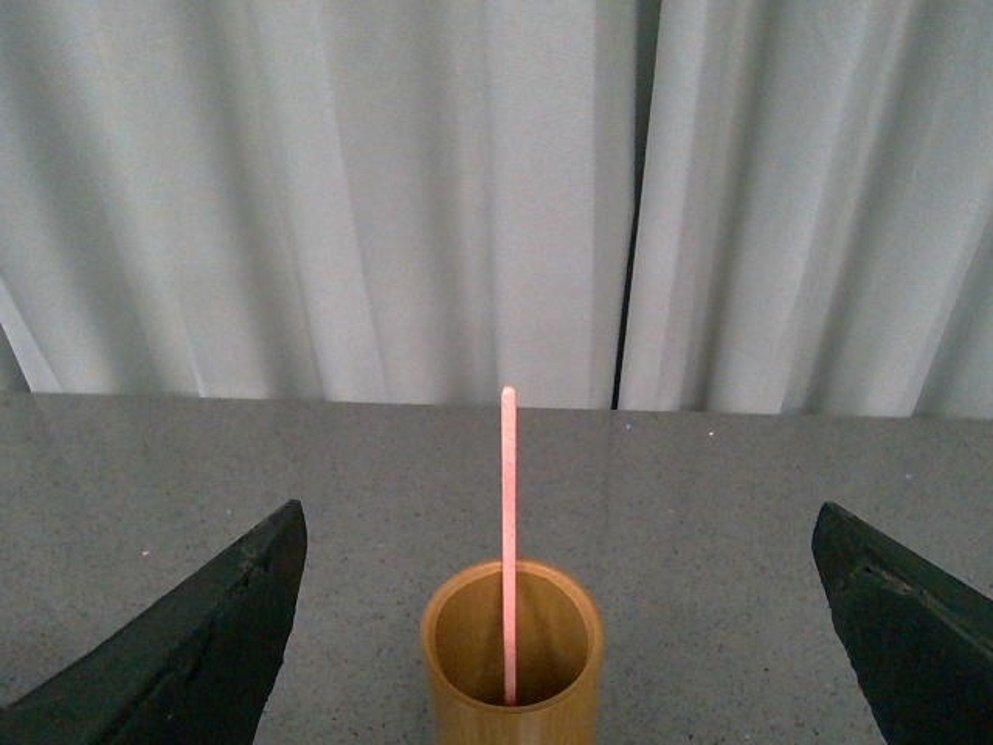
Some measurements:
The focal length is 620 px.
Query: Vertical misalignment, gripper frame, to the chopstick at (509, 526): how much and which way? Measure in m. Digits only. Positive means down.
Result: +0.132
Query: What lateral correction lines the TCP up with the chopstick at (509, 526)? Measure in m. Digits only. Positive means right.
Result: -0.003
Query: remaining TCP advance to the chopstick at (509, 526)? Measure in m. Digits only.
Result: 0.137
